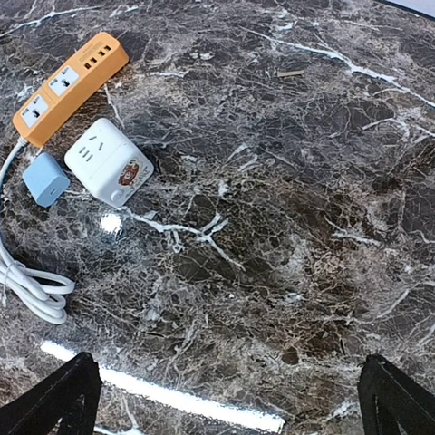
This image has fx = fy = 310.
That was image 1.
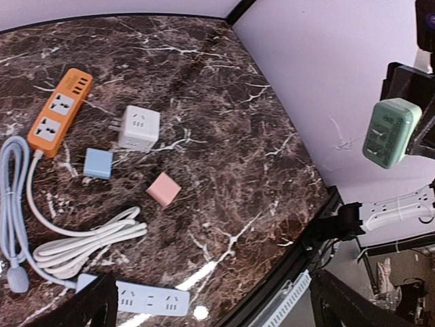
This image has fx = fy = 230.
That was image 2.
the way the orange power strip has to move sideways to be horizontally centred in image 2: right.
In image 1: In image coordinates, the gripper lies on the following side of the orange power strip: right.
